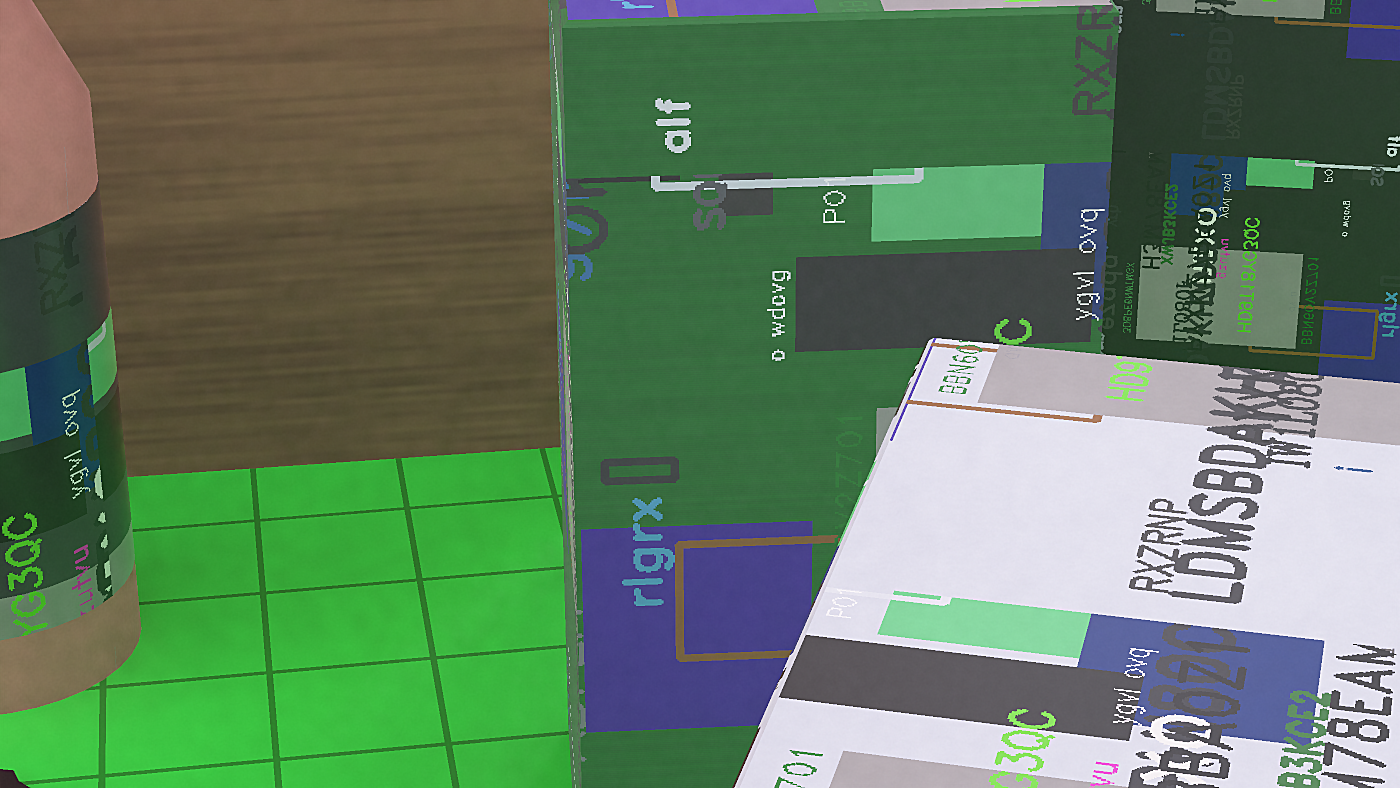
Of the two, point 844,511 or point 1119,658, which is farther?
point 844,511

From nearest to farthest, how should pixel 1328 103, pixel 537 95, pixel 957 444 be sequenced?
pixel 957 444, pixel 1328 103, pixel 537 95

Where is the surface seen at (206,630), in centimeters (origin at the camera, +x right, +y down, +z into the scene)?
(-9.2, 4.4, 57.5)

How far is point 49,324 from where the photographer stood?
526mm

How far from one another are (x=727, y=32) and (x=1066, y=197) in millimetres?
50

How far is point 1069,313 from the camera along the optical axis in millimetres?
411

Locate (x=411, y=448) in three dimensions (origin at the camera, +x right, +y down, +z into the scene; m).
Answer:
(-0.059, 0.011, 0.638)

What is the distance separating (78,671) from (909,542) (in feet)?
1.095

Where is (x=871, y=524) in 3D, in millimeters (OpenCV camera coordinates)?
(14, 11, 251)

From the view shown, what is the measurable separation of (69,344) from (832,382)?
0.172 metres

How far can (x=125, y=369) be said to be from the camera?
621 mm

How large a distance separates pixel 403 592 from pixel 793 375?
193 mm

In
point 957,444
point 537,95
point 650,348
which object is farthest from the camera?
point 537,95

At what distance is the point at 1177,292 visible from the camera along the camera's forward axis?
1.945ft

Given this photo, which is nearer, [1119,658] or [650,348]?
[1119,658]

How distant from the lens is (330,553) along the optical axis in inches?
23.70

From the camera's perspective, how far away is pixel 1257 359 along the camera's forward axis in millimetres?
596

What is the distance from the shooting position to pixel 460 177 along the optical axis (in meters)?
0.614

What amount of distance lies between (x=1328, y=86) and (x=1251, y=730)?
365 mm

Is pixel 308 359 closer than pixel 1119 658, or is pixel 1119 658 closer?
pixel 1119 658

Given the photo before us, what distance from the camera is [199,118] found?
1.972 ft

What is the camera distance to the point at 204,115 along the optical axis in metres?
0.601
